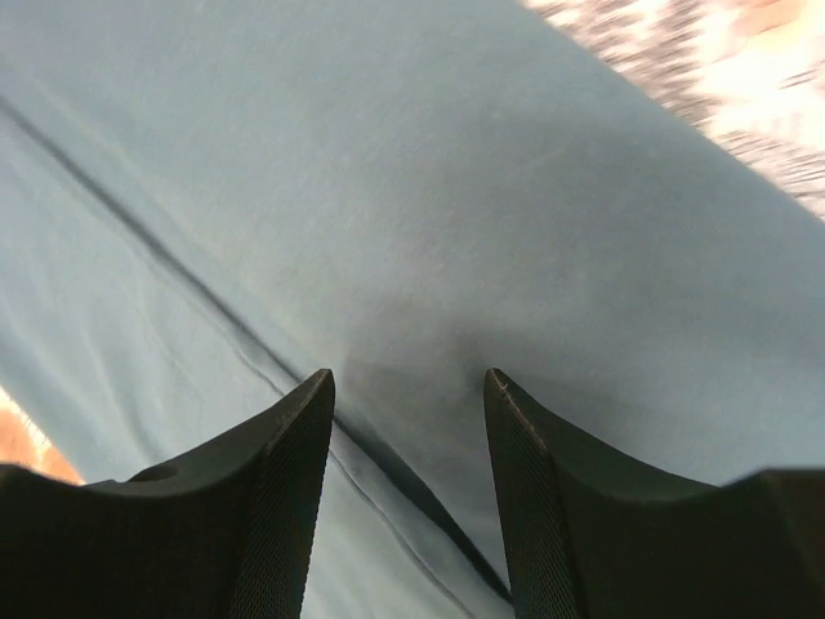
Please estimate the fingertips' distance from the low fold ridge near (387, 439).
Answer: That's about 3.3 centimeters.
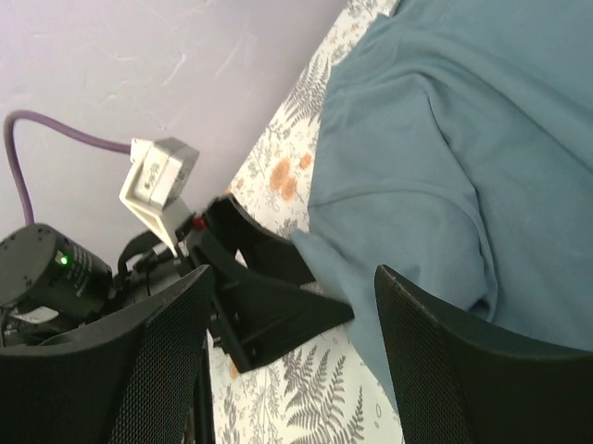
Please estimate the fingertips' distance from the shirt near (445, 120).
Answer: That's about 20.2 centimeters.
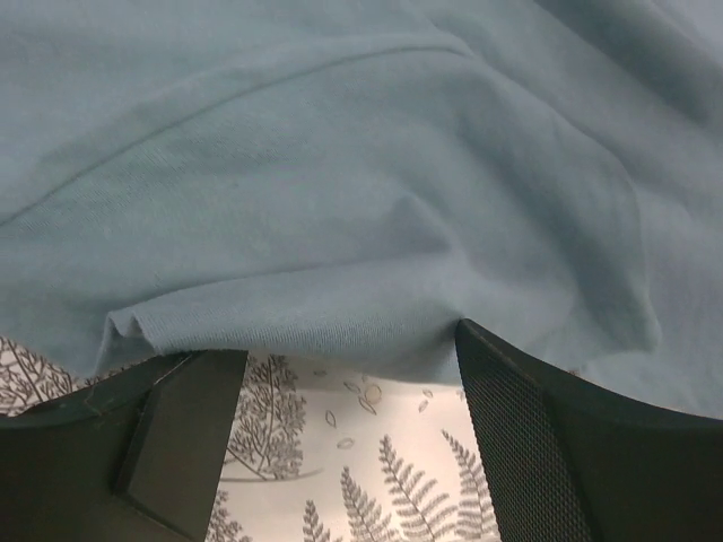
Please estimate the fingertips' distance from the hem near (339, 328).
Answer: That's about 2.2 centimeters.
